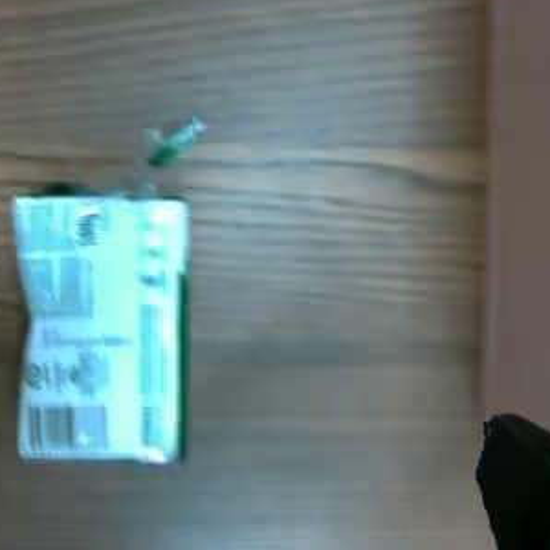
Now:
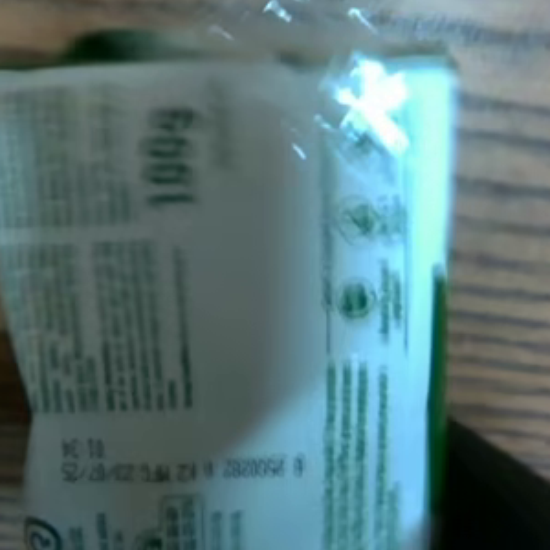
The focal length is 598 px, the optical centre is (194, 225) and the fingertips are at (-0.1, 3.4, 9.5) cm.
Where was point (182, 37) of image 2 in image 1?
[95, 186]
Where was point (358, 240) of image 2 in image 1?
[151, 259]
